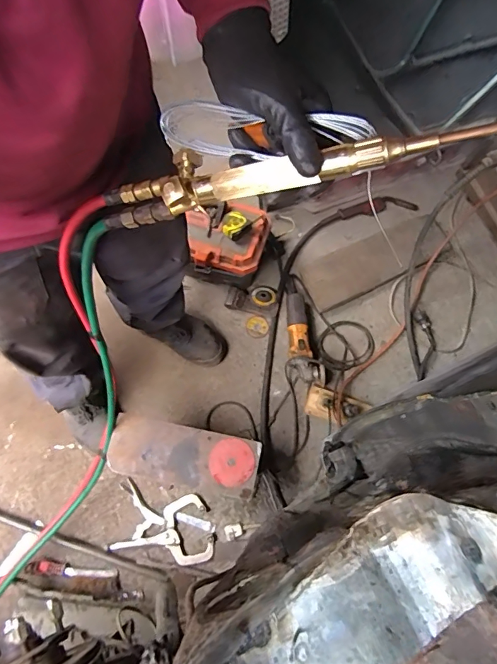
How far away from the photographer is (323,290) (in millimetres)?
1370

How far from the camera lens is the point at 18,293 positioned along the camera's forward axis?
637 mm

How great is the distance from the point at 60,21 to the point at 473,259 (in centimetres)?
147.0

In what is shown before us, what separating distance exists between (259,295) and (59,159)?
1012 millimetres

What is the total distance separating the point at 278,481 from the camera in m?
1.202

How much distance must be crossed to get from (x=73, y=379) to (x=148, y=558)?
1.684 feet

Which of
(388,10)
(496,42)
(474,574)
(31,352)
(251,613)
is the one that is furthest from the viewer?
(496,42)

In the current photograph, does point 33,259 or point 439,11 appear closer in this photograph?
point 33,259

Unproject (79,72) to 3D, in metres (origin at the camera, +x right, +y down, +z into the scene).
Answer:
(-0.113, -0.174, 0.299)

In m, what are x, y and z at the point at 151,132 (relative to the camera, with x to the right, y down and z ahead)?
(-0.131, -0.269, 0.599)

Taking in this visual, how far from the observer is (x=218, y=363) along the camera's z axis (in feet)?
4.297

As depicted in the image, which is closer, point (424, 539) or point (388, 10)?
point (424, 539)

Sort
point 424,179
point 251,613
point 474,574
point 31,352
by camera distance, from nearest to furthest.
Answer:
1. point 474,574
2. point 251,613
3. point 31,352
4. point 424,179

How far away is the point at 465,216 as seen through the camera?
1500mm

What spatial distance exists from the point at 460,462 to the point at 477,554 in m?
0.106

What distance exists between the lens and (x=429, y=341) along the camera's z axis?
135.0 cm

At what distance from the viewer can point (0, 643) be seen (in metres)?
1.077

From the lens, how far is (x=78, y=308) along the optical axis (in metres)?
0.677

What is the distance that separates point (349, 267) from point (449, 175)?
54.3 cm

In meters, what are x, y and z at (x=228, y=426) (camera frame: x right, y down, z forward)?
(-0.057, 0.267, 1.256)

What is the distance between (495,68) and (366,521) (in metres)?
1.492

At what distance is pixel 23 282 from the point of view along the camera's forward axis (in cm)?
63.5

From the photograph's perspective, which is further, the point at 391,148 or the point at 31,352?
the point at 31,352
